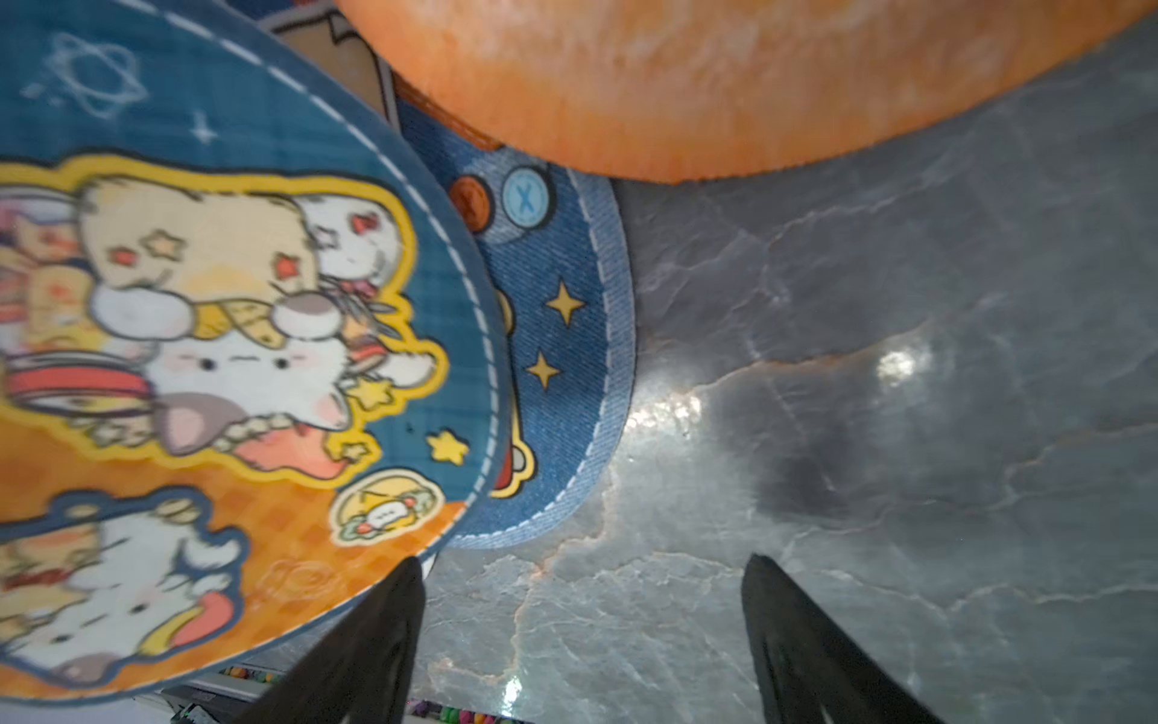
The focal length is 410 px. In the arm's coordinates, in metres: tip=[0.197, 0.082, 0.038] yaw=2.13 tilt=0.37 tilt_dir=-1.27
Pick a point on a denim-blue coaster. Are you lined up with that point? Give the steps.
Denim-blue coaster: at (565, 352)
Where the gripper would land: (617, 500)
Error right in the picture: about -0.016 m
Error up in the picture: about 0.043 m
Picture right, in the arm's axes = (cos(yaw), sin(yaw)) = (cos(2.13), sin(2.13)) = (-0.531, 0.848)
Picture up, in the arm's axes = (-sin(yaw), cos(yaw)) = (-0.848, -0.531)
Move = error right * picture right + error up * picture up = -0.016 * (-0.531, 0.848) + 0.043 * (-0.848, -0.531) = (-0.028, -0.036) m
Goal = tip + move = (0.197, 0.082) + (-0.028, -0.036) = (0.169, 0.046) m
Distance to move = sqrt((-0.028)^2 + (-0.036)^2) = 0.046 m
Lined up (within 0.02 m)? 0.046 >= 0.02, so no
